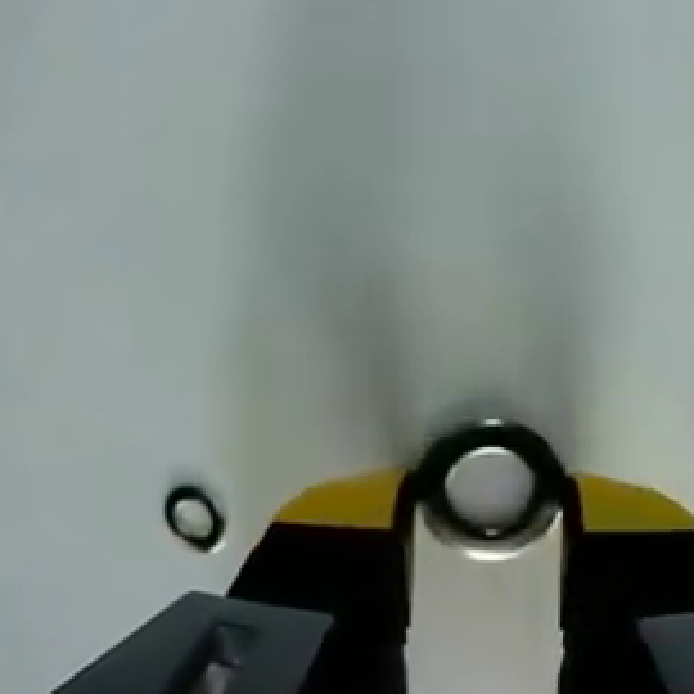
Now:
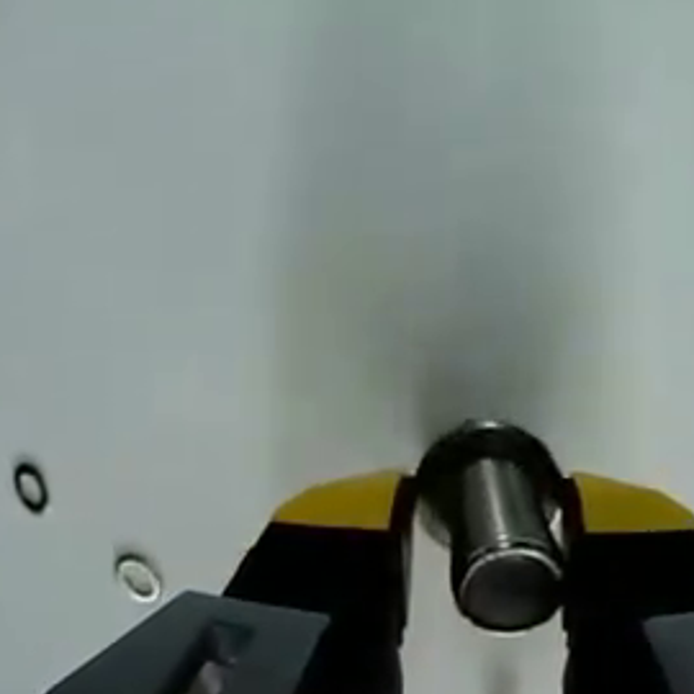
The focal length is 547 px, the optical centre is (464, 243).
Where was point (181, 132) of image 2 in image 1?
[424, 69]
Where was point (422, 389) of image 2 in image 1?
out of view
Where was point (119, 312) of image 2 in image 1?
[336, 282]
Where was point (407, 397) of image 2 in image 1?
out of view
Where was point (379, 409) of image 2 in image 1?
[673, 385]
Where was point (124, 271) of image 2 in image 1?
[346, 230]
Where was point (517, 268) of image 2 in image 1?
out of view
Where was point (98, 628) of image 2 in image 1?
hidden
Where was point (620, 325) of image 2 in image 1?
out of view
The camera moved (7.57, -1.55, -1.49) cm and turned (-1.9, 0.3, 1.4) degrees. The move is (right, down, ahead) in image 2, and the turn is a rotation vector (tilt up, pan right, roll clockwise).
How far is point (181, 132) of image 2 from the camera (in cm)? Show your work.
In image 1: (424, 69)
Lens distortion: too large to triangulate
Depth by eye ≈ 15.1 cm
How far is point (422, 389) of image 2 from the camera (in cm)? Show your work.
In image 1: out of view, so can't triangulate
Depth by eye ≈ 14.3 cm
